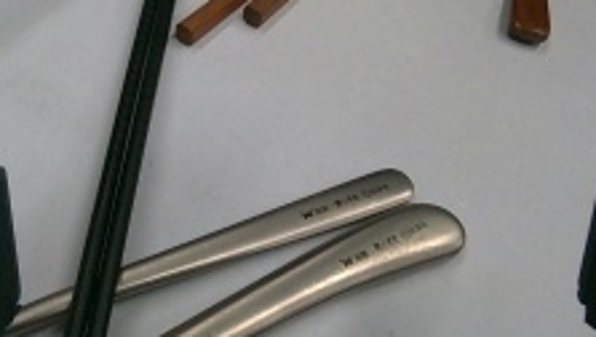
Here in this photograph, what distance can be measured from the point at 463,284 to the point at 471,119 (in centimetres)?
6.6

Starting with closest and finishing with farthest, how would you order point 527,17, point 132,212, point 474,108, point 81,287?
1. point 81,287
2. point 132,212
3. point 474,108
4. point 527,17

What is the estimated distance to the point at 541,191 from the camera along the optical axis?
7.51 inches

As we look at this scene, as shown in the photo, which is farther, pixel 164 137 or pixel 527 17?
pixel 527 17

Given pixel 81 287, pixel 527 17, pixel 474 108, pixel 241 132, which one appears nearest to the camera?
pixel 81 287

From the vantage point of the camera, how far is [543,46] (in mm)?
239

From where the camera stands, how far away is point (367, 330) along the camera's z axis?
151 mm

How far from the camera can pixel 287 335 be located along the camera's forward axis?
0.476ft

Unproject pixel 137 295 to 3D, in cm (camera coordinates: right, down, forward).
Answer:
(-4.1, 3.2, 14.4)

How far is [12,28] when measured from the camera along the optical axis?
7.55 inches

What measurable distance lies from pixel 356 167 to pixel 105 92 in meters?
0.084

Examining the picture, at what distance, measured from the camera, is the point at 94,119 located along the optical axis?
0.575 feet

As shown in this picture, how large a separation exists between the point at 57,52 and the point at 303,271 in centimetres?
11.2

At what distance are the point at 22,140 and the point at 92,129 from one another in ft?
0.067

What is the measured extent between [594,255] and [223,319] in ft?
0.277

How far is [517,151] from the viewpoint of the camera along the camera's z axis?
0.657 ft

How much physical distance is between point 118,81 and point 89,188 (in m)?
0.043

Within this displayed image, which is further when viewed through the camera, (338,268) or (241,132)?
(241,132)

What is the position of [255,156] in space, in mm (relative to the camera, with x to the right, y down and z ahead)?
(-14, -4, 178)

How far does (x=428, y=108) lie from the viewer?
0.673ft

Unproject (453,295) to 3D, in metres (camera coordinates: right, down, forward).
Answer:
(0.041, 0.034, 0.162)

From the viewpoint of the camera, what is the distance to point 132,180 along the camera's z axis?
15.8 cm

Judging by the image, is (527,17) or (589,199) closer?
(589,199)
